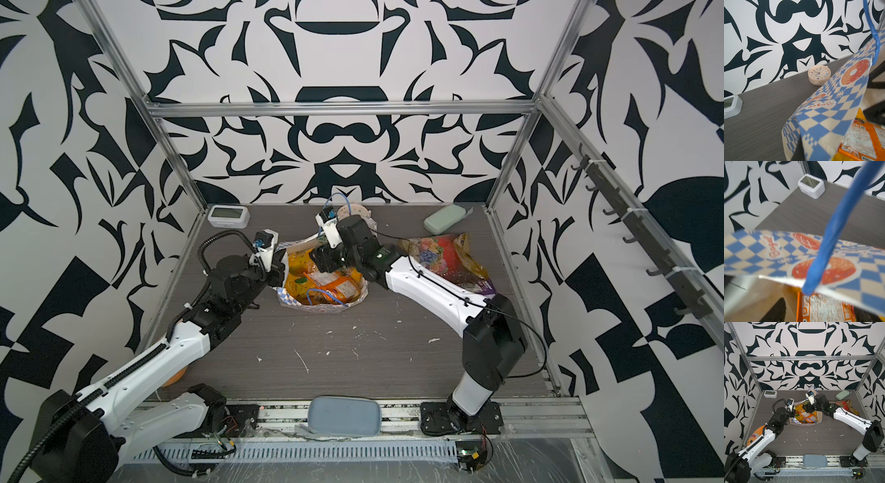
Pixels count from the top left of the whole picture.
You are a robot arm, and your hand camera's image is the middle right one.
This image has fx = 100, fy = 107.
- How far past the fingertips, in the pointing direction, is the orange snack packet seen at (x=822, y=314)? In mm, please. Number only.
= 46
